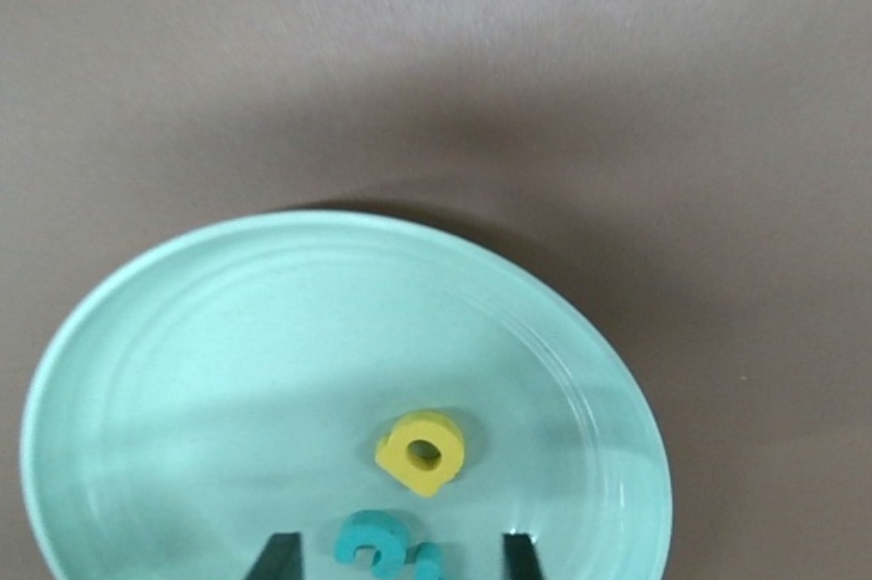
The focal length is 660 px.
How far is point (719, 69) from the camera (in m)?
0.171
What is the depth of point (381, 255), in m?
0.184
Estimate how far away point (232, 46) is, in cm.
17.6
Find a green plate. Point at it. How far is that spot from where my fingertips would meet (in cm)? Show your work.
Where the fingertips would meet: pixel (400, 567), depth ~ 16.4 cm
Green plate: pixel (147, 362), depth ~ 20.1 cm
Ahead = object depth - fingertip depth = 20.1 - 16.4 = 3.7 cm
Right of the fingertips ~ -8.0 cm
Down from the fingertips ~ -4.9 cm
Straight-line distance = sqrt(ahead**2 + right**2 + down**2) = sqrt(3.7**2 + (-8.0)**2 + (-4.9)**2) = 10.1 cm
